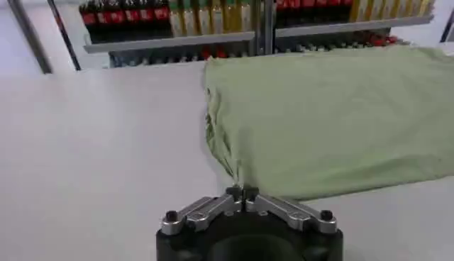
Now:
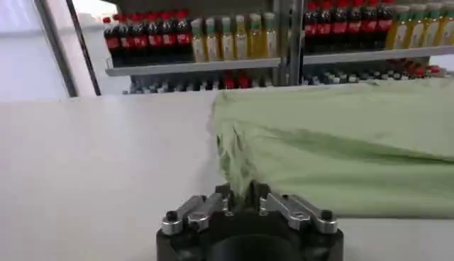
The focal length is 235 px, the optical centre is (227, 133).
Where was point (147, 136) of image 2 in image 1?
[144, 99]
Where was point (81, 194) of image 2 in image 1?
[104, 139]
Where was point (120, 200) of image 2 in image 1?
[134, 140]
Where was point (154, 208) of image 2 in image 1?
[160, 143]
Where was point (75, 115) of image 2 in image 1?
[76, 87]
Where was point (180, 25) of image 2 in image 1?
out of view
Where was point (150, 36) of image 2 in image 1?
[127, 11]
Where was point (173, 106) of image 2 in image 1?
[161, 76]
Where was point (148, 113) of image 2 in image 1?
[141, 82]
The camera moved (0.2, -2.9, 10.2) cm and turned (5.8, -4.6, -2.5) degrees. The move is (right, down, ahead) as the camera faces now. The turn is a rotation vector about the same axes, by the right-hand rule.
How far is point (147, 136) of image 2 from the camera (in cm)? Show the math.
Same point in image 1: (144, 99)
Lens distortion: small
Without the rotation = (144, 99) rotated by (-5.8, 4.6, 2.5) degrees = (166, 120)
Disparity in x = 166 − 147 = 19 px
Pixels from centre = 166 − 227 = -61 px
Depth = (focal length × move right − pixels from centre × move ahead) / disparity = (235 × 0.2 − (-61) × 10.2) / 19 = (47 − (-622.2)) / 19 = 669.2 / 19 = 35.2 cm
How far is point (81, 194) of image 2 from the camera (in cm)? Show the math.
Same point in image 1: (104, 139)
Lens distortion: small
Without the rotation = (104, 139) rotated by (-5.8, 4.6, 2.5) degrees = (126, 157)
Disparity in x = 126 − 81 = 45 px
Pixels from centre = 126 − 227 = -101 px
Depth = (focal length × move right − pixels from centre × move ahead) / disparity = (235 × 0.2 − (-101) × 10.2) / 45 = (47 − (-1030.2)) / 45 = 1077.2 / 45 = 23.9 cm
